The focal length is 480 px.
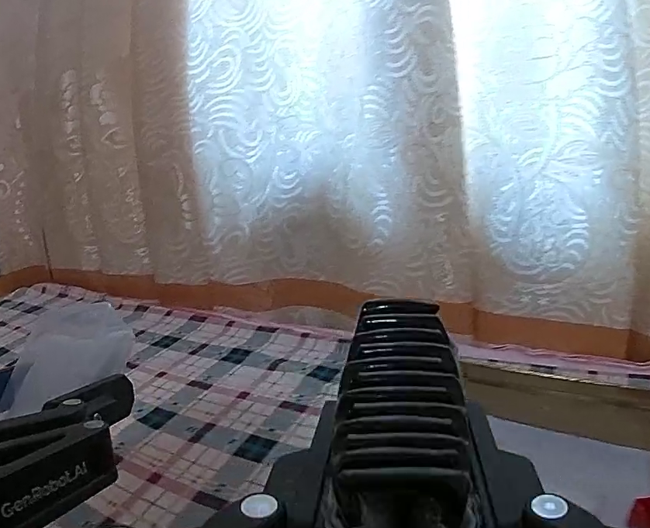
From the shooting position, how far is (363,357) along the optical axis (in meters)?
0.108

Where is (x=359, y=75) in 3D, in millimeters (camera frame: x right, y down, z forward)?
(26, -164, 392)

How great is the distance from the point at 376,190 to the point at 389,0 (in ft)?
0.544

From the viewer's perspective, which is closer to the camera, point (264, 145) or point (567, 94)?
point (567, 94)

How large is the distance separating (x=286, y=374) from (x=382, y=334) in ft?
0.913

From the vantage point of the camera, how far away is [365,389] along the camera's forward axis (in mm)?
98

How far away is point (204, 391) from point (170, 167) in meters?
0.244

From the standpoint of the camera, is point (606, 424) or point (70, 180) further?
point (70, 180)

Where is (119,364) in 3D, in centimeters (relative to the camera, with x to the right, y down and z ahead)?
(-9.6, 4.4, 20.2)

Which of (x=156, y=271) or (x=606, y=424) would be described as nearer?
(x=606, y=424)

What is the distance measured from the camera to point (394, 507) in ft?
0.245

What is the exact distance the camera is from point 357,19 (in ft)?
1.240

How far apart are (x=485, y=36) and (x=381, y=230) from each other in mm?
192

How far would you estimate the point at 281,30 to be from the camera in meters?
0.431

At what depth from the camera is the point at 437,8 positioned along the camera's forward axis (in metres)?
0.332

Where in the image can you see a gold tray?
(588,387)

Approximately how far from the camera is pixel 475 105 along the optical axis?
35.9cm

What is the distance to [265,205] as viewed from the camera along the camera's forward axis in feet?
1.567
